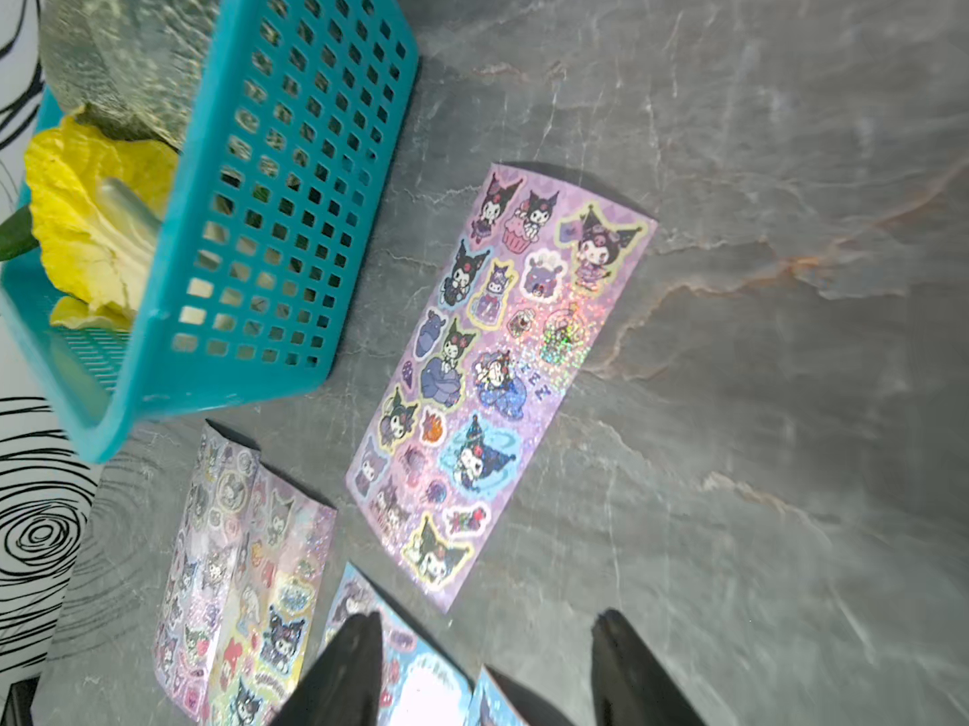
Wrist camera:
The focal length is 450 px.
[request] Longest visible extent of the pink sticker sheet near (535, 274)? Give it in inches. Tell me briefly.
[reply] close to 6.8 inches
